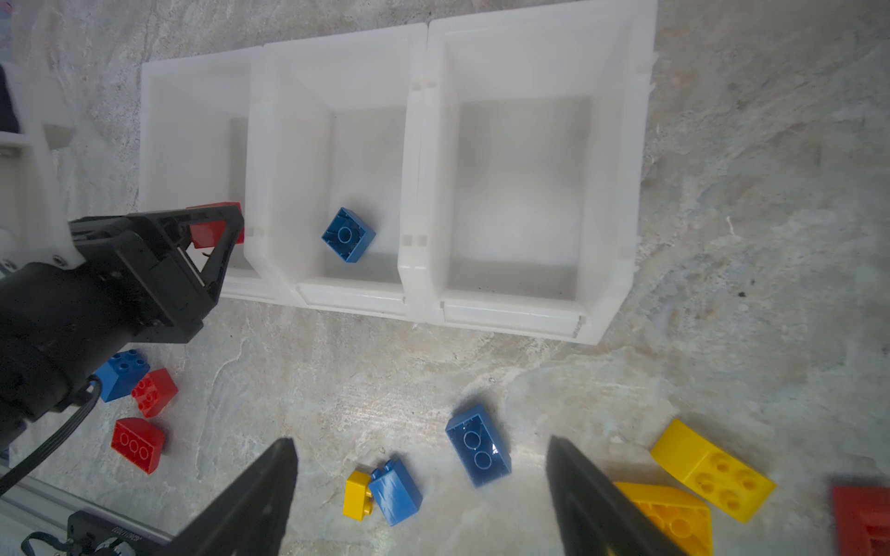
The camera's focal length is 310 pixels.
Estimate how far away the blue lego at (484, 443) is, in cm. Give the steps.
Real size ~ 3.5 cm
Opposite edges: (459, 456), (498, 436)
Apparent size = sqrt((498 - 459)**2 + (456 - 436)**2) = 44 px
Distance from the camera = focal length * real size / apparent size = 310 * 3.5 / 44 = 24.7 cm
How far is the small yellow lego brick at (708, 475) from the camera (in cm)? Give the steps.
Real size ~ 3.1 cm
Opposite edges: (697, 493), (724, 451)
Apparent size = sqrt((724 - 697)**2 + (493 - 451)**2) = 50 px
Distance from the camera = focal length * real size / apparent size = 310 * 3.1 / 50 = 19.2 cm
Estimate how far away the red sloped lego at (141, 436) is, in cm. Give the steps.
Real size ~ 4.5 cm
Opposite edges: (126, 458), (151, 424)
Apparent size = sqrt((151 - 126)**2 + (458 - 424)**2) = 42 px
Distance from the camera = focal length * real size / apparent size = 310 * 4.5 / 42 = 33.2 cm
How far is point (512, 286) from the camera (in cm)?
25.1
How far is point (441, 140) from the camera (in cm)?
19.3
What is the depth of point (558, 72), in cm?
21.0
